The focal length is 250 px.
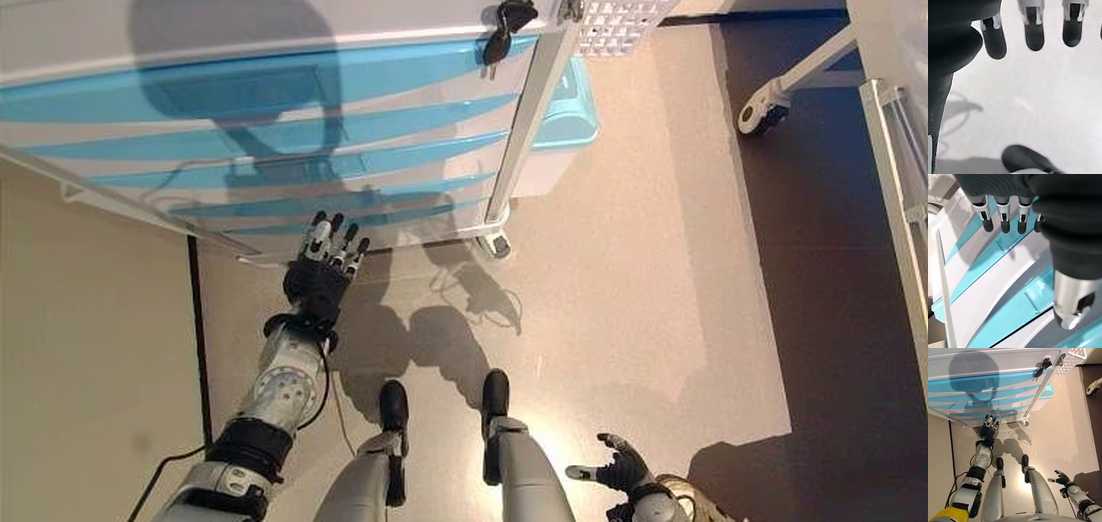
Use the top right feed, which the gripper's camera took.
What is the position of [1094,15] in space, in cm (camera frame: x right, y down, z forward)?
(19.3, -17.5, 59.5)

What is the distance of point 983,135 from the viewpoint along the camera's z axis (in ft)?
2.003

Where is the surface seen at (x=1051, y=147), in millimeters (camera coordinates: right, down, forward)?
(82, 136, 569)

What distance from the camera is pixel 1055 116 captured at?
0.578 metres

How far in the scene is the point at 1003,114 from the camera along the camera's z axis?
1.993 feet

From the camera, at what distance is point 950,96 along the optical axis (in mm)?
643

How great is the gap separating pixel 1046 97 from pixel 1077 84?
0.255 feet

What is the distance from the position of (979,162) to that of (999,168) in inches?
1.92

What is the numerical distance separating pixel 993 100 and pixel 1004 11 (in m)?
0.226

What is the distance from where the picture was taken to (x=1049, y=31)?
615mm

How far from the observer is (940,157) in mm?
624

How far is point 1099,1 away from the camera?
1.961ft

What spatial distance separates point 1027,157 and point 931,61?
0.536 metres

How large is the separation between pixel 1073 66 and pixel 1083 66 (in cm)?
2.4

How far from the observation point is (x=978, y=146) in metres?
0.609

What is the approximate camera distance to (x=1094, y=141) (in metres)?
0.547

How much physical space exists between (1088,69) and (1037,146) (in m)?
0.212

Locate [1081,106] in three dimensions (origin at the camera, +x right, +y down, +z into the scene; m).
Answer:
(0.154, 0.045, 0.567)
